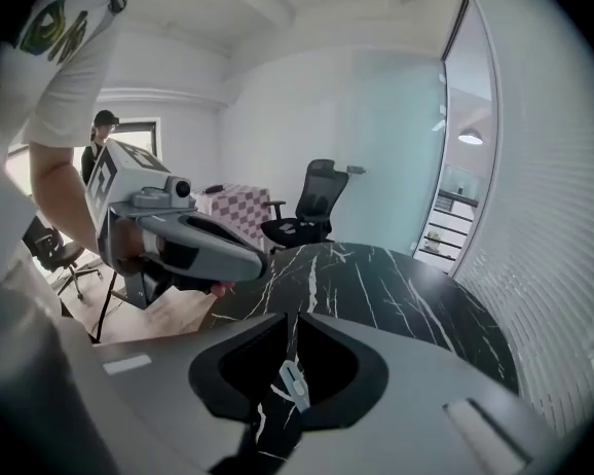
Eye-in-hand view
I'd like to know the distance between the spot at [206, 146] and the office chair @ [310, 209]. Report lengths in m.
2.3
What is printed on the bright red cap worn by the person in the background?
The cap on the person in the background is dark, not bright red.
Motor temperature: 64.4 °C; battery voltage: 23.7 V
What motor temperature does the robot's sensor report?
64.4 °C
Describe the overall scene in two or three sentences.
A wide-angle view from a gripper looks across a dark, white-veined tabletop in a bright office-like room. On the left, a person in a white top holds another gripper device with a camera and black-and-white markers on it. Behind are office chairs, a checkered cloth, a person in a dark cap and a glass partition.
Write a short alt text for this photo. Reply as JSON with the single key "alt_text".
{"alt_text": "Fisheye view from a gripper over a dark veined tabletop, with another handheld gripper and an office room behind"}
Which is nearer to us in this shot, the spot at [427, 295] or the office chair @ [310, 209]?
spot at [427, 295]
What's the depth of the spot at [206, 146] in this frame, in m?
2.3
